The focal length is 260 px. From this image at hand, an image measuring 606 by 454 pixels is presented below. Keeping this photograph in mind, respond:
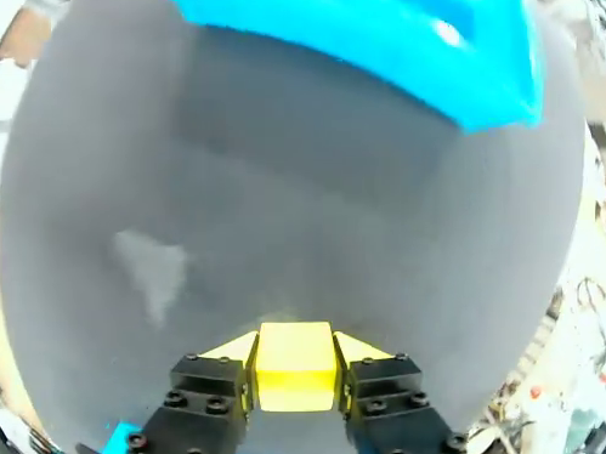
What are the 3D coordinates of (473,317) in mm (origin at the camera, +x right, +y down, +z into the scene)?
(161, 82, 190)

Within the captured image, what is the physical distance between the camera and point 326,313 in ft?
0.569

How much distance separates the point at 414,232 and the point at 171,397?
6.77 inches

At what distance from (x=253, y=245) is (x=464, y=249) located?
0.539 feet

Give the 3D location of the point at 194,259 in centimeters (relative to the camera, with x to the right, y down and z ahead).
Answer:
(-7.2, 2.1, 15.9)

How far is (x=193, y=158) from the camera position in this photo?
0.149m

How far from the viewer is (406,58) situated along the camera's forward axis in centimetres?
11.1

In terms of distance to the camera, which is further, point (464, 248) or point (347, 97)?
point (464, 248)

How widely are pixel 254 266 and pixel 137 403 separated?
20.5 cm

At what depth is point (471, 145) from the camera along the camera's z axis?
0.165m

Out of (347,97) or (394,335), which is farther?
(394,335)

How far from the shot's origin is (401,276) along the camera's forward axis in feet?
0.573

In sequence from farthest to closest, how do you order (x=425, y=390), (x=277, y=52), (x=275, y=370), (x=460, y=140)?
(x=425, y=390) → (x=460, y=140) → (x=277, y=52) → (x=275, y=370)

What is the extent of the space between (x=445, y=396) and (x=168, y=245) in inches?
12.20

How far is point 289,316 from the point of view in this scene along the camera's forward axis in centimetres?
17.1

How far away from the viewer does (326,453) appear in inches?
7.97

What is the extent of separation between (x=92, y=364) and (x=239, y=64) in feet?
0.979

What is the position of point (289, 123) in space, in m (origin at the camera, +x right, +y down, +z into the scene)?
(-0.008, -0.065, 0.151)

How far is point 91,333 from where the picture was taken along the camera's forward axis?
158 millimetres

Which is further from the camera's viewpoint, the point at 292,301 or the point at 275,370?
the point at 292,301

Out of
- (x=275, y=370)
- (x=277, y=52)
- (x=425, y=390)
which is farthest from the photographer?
(x=425, y=390)

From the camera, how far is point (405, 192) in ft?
0.543

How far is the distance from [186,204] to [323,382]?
131mm
